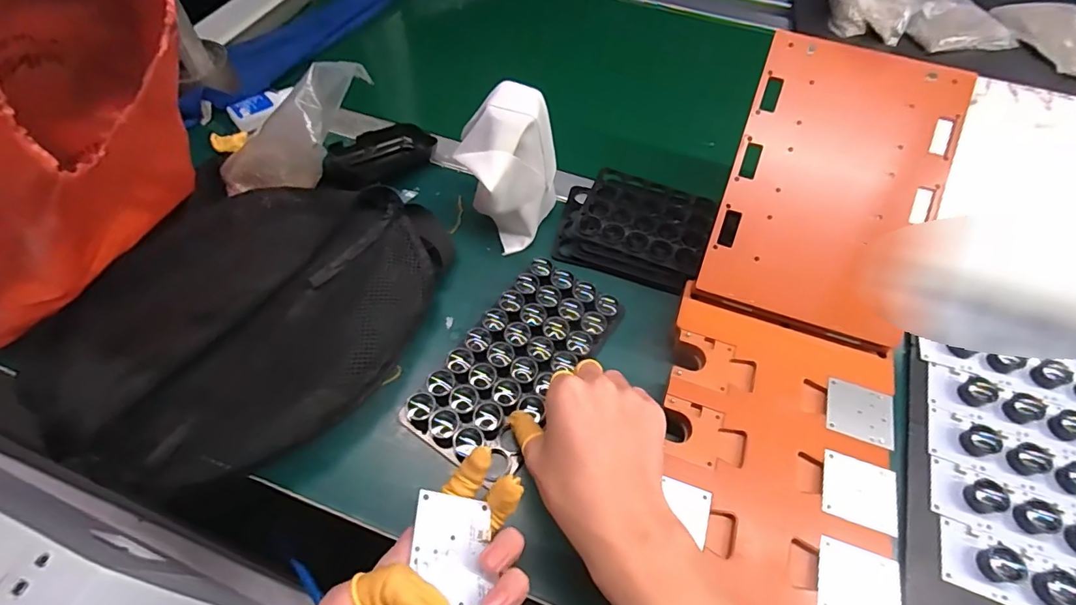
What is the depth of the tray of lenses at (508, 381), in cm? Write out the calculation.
Edge pixels: (572, 274), (445, 459)
True size ≈ 18.6 cm
Size in pixels = √((572 − 445)² + (459 − 274)²) = 224 px
Focal length ≈ 490 px
Depth = focal length × true size ÷ size in pixels = 490 × 18.6 ÷ 224 = 40.7 cm
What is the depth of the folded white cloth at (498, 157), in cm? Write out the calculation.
Edge pixels: (511, 80), (505, 255)
True size ≈ 16.0 cm
Size in pixels = √((511 − 505)² + (255 − 80)²) = 175 px
Depth = focal length × true size ÷ size in pixels = 490 × 16.0 ÷ 175 = 44.8 cm
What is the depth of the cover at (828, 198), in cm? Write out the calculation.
Edge pixels: (875, 51), (793, 326)
True size ≈ 23.6 cm
Size in pixels = √((875 − 793)² + (326 − 51)²) = 287 px
Depth = focal length × true size ÷ size in pixels = 490 × 23.6 ÷ 287 = 40.3 cm
